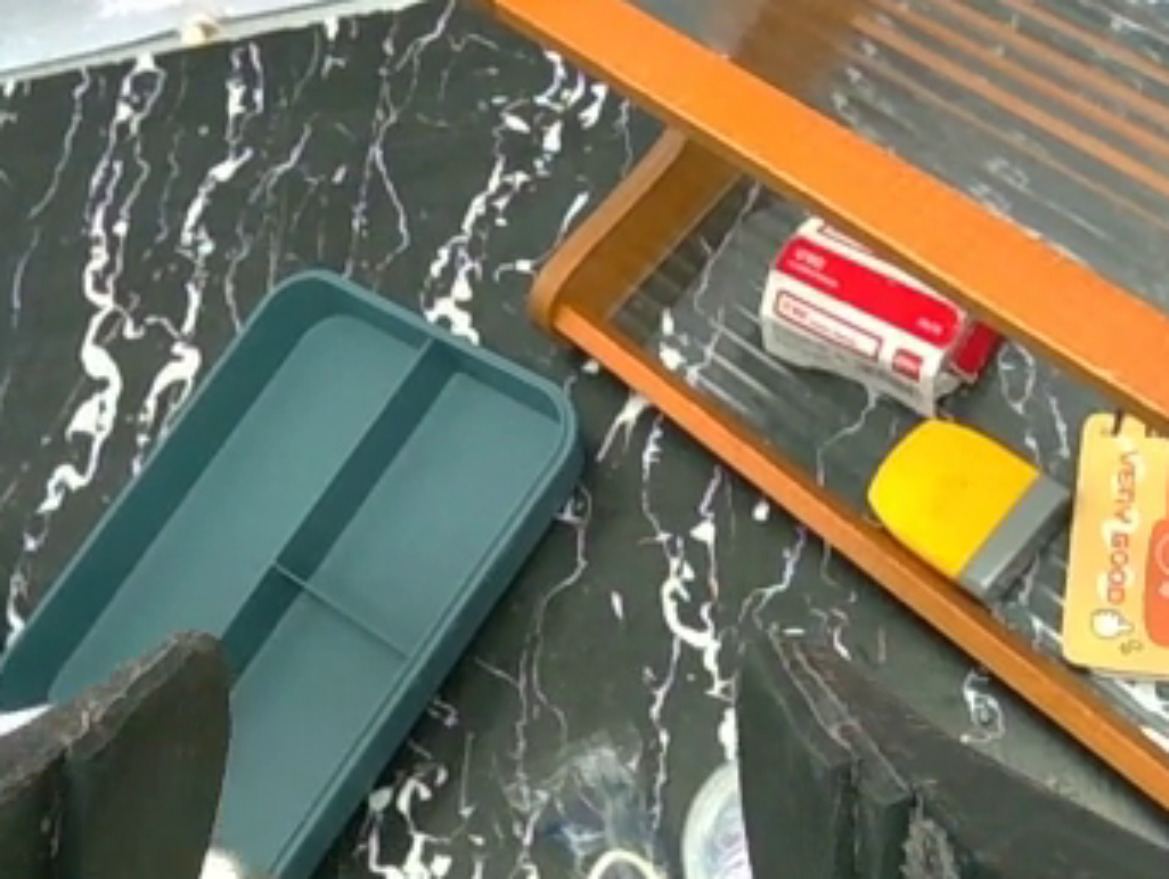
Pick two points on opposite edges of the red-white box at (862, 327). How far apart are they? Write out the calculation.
Physical span ≈ 7.3 cm
Endpoints: (769, 271), (959, 385)
Span in pixels = √((959 − 769)² + (385 − 271)²) = 222 px
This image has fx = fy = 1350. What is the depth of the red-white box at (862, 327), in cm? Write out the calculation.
Depth = focal length × physical span / span in pixels = 1350 × 7.3 / 222 = 44.4 cm
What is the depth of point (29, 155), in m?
0.665
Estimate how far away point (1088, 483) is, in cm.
41.0
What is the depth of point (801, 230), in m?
0.454
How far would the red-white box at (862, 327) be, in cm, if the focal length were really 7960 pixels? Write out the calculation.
Depth = focal length × physical span / span in pixels = 7960 × 7.3 / 222 = 261.7 cm
